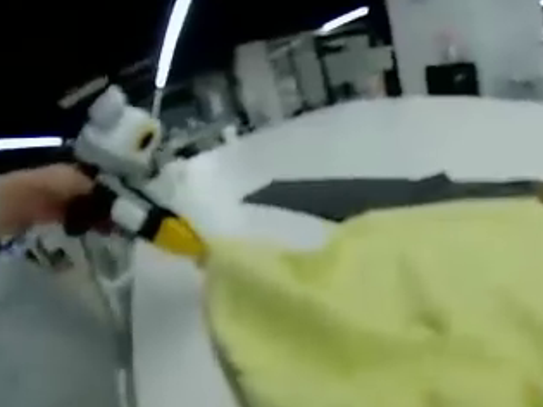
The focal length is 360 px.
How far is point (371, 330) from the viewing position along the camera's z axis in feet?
0.65

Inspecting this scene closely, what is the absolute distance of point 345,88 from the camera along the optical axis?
592.8cm

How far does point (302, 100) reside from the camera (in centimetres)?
615.3

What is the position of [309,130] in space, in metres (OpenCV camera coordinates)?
(0.116, -0.255, 1.242)

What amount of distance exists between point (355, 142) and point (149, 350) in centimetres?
65.5

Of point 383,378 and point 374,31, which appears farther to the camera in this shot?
point 374,31

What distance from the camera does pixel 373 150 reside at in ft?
2.27

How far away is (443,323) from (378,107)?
1.33 meters

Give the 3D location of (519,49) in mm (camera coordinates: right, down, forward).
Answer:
(1829, -1477, 2347)

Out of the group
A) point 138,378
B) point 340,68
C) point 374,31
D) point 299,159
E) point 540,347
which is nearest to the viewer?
point 540,347

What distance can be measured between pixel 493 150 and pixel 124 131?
1.749ft

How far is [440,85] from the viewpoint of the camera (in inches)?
98.60

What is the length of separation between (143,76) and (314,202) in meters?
5.89

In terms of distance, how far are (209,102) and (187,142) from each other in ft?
2.41

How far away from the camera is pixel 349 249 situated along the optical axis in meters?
0.33

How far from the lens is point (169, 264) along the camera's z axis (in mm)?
487

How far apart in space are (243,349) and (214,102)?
607.2 cm

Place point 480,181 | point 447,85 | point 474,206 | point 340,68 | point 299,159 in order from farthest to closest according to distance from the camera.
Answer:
point 340,68 → point 447,85 → point 299,159 → point 480,181 → point 474,206

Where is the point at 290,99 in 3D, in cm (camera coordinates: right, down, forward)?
(21.4, -181.1, 613.8)

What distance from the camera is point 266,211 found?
0.54m

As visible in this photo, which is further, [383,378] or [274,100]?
[274,100]

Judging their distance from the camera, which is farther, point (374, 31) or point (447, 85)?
point (374, 31)

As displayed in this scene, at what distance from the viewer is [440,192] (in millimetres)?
399
